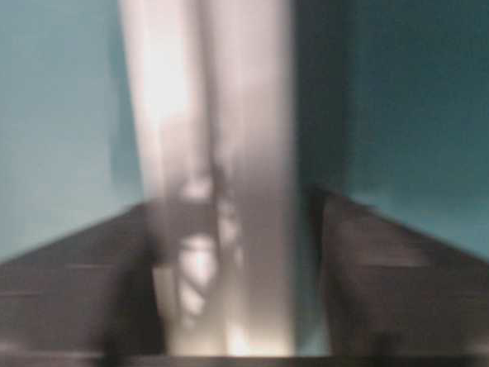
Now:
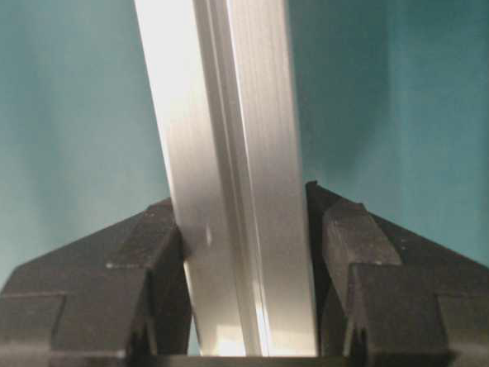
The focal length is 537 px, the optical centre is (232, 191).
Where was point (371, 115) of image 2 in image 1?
[462, 184]
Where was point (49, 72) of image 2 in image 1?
[9, 57]
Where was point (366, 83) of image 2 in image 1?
[465, 139]
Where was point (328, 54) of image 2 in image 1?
[419, 91]
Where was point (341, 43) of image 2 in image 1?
[441, 77]
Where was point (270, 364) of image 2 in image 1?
on the gripper
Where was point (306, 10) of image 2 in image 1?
[401, 22]
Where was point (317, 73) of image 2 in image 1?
[399, 115]
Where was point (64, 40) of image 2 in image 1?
[35, 13]
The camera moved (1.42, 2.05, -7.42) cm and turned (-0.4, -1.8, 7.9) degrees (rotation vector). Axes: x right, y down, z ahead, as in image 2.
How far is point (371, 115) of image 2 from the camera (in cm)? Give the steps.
Match in image 1: (462, 184)
Lens distortion: small
Corrected for the turn = (462, 184) rotated by (0.4, 1.8, -7.9) degrees = (479, 147)
Shift in x = 479 - 371 = 108 px
Pixels from centre = 479 - 232 = 247 px
Depth = (focal length · move right - pixels from centre · move ahead) / shift = (537 · 1.42 - 247 · (-7.42)) / 108 = (762.54 - (-1832.74)) / 108 = 2595.28 / 108 = 24.0 cm
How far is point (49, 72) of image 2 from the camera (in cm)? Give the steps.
Match in image 1: (9, 57)
Lens distortion: small
Corrected for the turn = (9, 57) rotated by (0.4, 1.8, -7.9) degrees = (12, 85)
Shift in x = 12 - 49 = -37 px
Pixels from centre = 12 - 232 = -220 px
Depth = (focal length · move right - pixels from centre · move ahead) / shift = (537 · 1.42 - (-220) · (-7.42)) / (-37) = (762.54 - 1632.4) / (-37) = -869.86 / (-37) = 23.5 cm
